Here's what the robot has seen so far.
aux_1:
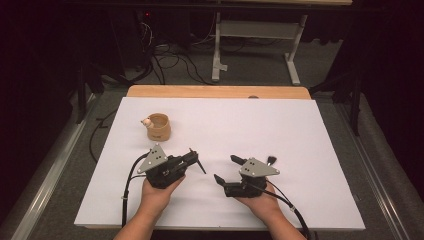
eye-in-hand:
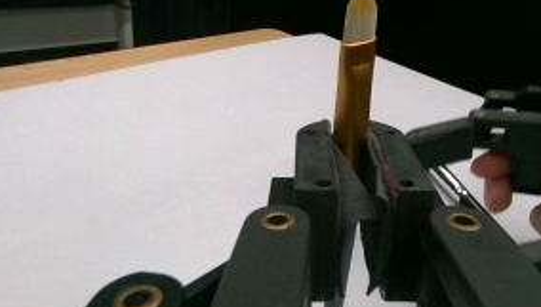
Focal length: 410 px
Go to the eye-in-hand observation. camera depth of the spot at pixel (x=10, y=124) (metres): 0.327
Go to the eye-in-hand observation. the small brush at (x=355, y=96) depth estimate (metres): 0.100
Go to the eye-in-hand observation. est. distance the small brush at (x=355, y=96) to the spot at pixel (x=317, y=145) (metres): 0.016
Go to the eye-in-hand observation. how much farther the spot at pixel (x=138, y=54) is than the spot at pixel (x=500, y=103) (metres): 0.312
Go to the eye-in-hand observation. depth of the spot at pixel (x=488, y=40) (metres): 1.062
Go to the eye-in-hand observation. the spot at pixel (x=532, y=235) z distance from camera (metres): 0.285
